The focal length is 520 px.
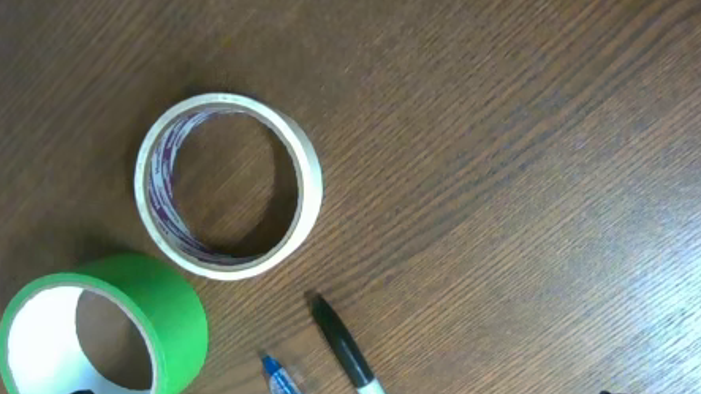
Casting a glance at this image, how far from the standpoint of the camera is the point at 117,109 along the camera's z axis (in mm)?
280

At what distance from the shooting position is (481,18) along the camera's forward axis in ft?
0.82

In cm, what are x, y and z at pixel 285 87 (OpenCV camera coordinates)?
(-3.3, -5.5, 26.6)

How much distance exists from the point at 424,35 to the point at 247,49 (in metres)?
0.09

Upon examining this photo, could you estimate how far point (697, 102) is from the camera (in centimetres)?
23.7

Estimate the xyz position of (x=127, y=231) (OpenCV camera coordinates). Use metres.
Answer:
(-0.124, 0.020, 0.286)

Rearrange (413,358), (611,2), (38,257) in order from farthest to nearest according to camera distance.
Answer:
(38,257) → (413,358) → (611,2)

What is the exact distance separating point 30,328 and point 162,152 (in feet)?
0.37

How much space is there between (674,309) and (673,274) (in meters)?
0.02

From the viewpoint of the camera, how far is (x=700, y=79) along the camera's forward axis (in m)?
0.24

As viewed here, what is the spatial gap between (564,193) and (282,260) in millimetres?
141

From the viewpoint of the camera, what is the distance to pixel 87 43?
0.918ft

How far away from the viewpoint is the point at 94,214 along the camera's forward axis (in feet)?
0.94

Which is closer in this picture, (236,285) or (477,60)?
(477,60)

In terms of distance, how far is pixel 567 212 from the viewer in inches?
9.85

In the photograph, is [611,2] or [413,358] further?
[413,358]

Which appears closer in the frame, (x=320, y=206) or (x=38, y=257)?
(x=320, y=206)

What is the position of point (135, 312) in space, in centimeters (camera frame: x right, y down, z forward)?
(-10.0, 5.4, 23.5)

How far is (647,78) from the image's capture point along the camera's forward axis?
0.24 meters

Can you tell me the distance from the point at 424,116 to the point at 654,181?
0.371 feet

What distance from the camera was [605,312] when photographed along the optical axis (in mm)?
251

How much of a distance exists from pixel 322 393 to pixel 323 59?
177mm

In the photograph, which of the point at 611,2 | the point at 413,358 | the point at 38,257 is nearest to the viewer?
the point at 611,2
